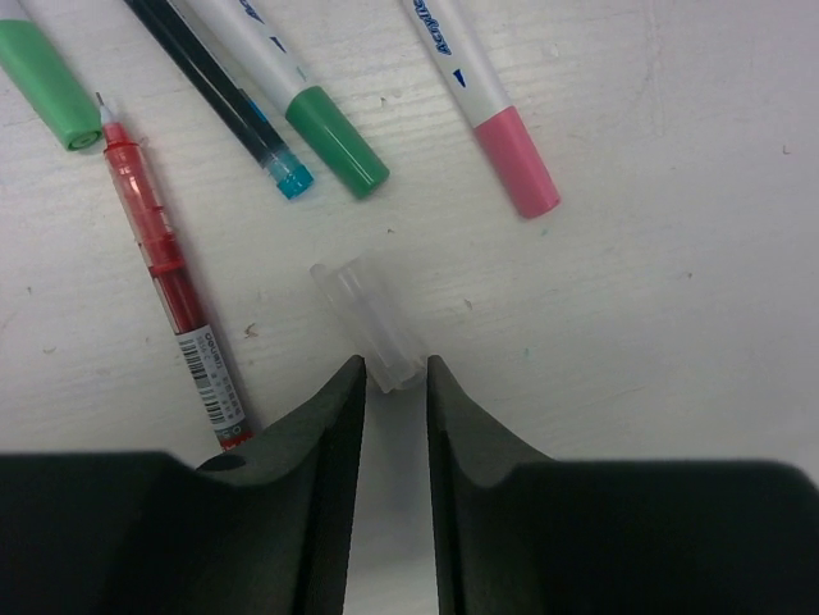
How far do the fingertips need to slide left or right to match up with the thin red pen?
The left/right displacement of the thin red pen relative to the tool tip is 0.06 m to the left.
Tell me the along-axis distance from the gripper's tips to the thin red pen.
The along-axis distance from the fingertips to the thin red pen works out to 0.02 m.
